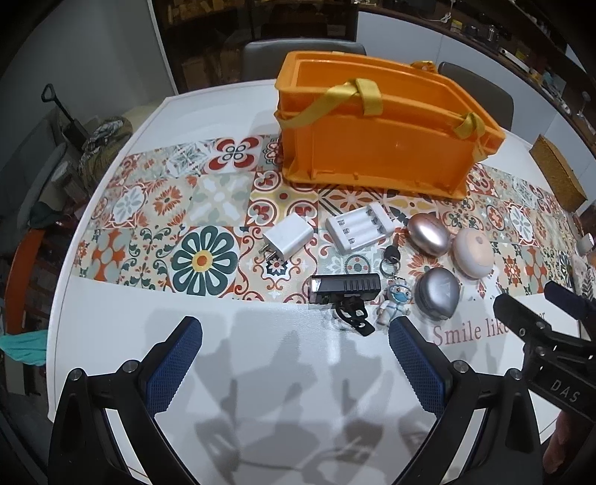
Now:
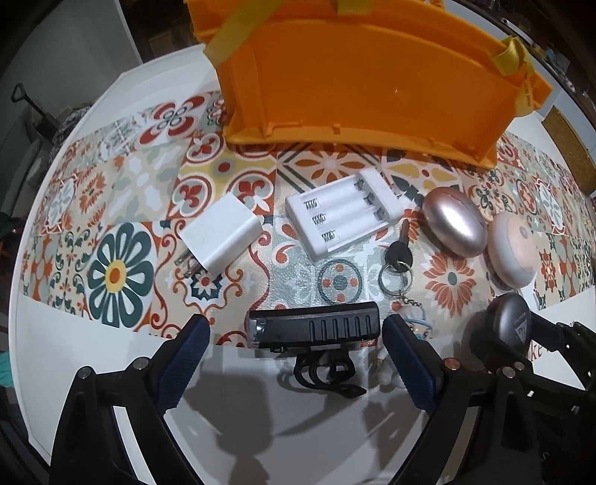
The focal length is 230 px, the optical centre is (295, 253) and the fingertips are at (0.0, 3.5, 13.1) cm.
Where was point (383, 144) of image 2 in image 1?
[385, 186]
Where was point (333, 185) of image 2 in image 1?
[353, 212]
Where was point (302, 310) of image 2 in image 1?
[340, 275]
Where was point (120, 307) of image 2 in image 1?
[207, 282]
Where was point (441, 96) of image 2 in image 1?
[422, 155]
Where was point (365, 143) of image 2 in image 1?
[374, 186]
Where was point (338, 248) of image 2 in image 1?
[356, 248]
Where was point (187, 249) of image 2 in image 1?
[268, 244]
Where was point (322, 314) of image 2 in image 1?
[350, 277]
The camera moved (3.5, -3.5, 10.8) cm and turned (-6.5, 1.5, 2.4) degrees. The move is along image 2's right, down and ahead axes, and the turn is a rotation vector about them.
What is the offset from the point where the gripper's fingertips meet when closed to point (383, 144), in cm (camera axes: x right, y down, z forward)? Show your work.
In image 1: (385, 186)
Lens distortion: too large to triangulate
Depth ≈ 17.2 cm
Right of the camera ≈ 7.7 cm
Down from the camera ≈ -9.5 cm
Offset = (right, down, depth) - fingertips = (7.7, -9.5, 17.2) - (0.0, 3.5, 13.1) = (7.7, -13.0, 4.1) cm
Between the fingers? no
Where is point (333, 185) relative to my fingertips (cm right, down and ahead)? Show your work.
In image 1: (353, 212)
Lens distortion: too large to triangulate
Depth ≈ 16.4 cm
Right of the camera ≈ 2.8 cm
Down from the camera ≈ -5.1 cm
Offset = (right, down, depth) - fingertips = (2.8, -5.1, 16.4) - (0.0, 3.5, 13.1) = (2.8, -8.6, 3.3) cm
Between the fingers? no
